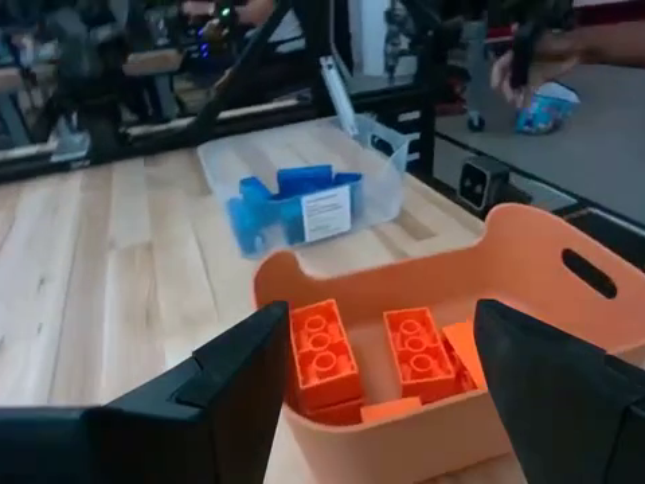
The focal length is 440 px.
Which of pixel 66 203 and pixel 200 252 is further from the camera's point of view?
pixel 66 203

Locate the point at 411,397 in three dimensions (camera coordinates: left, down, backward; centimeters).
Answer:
(-5.1, 8.8, -24.3)

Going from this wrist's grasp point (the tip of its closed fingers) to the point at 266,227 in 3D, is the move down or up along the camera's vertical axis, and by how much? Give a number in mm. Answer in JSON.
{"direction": "up", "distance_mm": 34}

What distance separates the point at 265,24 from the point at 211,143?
0.211 m

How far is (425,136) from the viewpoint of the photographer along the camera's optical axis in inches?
35.60

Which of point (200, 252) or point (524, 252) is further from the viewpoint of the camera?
point (200, 252)

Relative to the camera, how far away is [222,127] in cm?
77.1

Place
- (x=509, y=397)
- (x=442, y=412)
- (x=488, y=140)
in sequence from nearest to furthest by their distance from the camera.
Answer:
(x=509, y=397) < (x=442, y=412) < (x=488, y=140)

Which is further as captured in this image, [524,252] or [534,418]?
[524,252]

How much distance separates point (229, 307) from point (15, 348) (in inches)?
6.54

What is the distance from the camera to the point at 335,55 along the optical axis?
771 millimetres

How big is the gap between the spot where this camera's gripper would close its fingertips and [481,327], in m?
0.024

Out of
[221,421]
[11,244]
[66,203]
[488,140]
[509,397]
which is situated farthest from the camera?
[488,140]

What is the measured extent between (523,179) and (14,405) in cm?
264.3

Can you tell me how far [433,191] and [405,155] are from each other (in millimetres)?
75

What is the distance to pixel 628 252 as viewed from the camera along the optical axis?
1.734m

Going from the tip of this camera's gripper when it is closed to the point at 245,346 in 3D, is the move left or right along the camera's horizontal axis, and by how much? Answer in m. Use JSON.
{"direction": "left", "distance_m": 0.029}

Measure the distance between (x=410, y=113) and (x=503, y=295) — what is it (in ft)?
2.047

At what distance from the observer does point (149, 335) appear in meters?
0.342

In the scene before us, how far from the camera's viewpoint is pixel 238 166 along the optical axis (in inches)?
24.84

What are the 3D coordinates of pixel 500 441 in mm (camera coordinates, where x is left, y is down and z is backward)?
(-87, 98, -207)

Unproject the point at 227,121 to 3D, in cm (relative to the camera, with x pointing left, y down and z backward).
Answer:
(17.0, -21.7, -79.3)

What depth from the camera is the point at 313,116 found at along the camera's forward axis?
809 millimetres

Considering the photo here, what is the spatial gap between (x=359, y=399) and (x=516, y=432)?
0.156m

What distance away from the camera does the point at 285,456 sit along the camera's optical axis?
243 mm

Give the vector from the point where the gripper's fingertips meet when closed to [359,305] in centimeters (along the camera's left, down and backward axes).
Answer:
(-1.2, 2.6, -20.2)

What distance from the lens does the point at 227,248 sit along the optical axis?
0.441 metres
